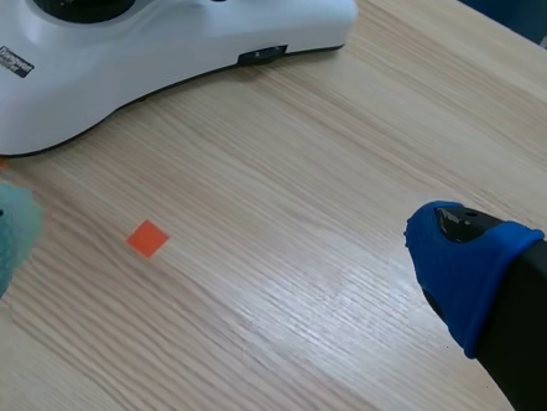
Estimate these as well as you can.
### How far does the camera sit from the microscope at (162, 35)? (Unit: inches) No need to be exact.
12 in

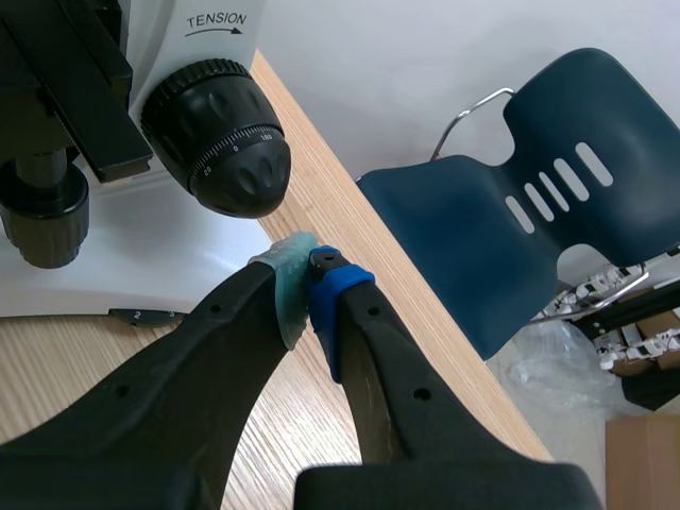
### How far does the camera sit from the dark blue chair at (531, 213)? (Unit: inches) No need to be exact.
41 in

